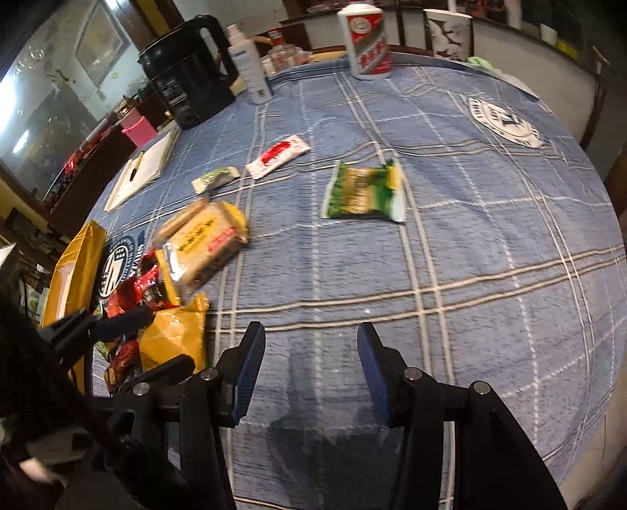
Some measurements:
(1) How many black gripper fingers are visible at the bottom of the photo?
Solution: Two black gripper fingers are visible.
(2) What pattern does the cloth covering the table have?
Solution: The blue cloth has a plaid pattern of pale crossing lines.
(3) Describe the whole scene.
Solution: A round table with a blue cloth holds several snack packets, mostly gathered on the left side. A dark kettle, a notebook and some bottles stand toward the far edge. A black gripper reaches in from the bottom, and the room around the table looks cluttered.
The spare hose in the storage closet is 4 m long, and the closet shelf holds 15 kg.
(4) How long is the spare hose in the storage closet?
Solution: The spare hose is 4 m long.
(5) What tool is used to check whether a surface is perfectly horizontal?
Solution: A spirit level
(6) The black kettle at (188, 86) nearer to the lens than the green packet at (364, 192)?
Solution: no
